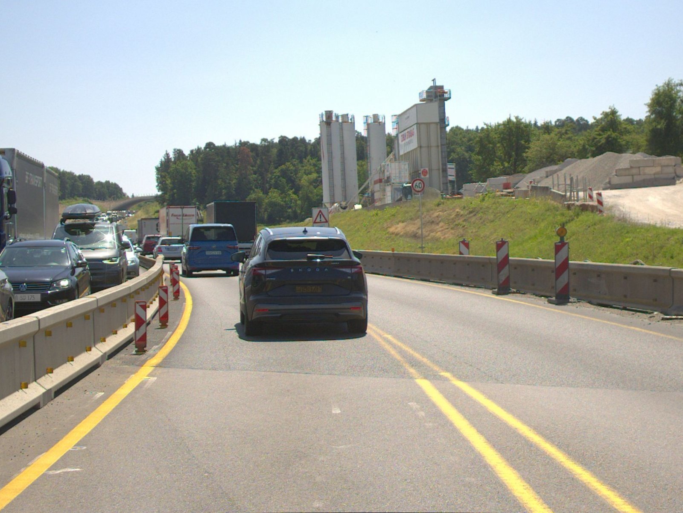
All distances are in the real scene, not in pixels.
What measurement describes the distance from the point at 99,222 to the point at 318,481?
1133 inches

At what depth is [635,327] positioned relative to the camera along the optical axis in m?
22.2

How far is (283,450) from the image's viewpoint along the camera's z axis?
10.3 meters

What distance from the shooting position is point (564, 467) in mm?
9446

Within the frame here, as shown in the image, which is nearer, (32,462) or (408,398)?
(32,462)

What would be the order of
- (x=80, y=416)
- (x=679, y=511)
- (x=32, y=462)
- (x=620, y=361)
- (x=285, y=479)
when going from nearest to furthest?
(x=679, y=511) → (x=285, y=479) → (x=32, y=462) → (x=80, y=416) → (x=620, y=361)

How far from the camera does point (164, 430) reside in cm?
1165

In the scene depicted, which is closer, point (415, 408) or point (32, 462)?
point (32, 462)

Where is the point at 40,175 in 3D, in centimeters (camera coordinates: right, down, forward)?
(-918, -245, 4479)

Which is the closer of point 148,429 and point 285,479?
point 285,479

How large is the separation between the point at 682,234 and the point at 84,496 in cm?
5105

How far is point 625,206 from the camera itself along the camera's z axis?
246ft

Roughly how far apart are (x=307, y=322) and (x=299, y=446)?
9922 mm

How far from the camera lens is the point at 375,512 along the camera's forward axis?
26.6 ft

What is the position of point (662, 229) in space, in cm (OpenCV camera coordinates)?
(1318, -108, 5979)

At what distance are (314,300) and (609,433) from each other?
9.40 metres

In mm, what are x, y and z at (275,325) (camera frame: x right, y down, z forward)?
(-941, 978, 20742)

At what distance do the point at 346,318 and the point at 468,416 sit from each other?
822 centimetres

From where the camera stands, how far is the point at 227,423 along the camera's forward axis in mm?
11977

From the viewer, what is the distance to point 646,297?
2586 cm

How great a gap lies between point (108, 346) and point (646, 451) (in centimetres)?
900

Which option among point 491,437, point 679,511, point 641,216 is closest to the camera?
point 679,511

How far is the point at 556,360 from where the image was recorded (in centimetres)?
1706
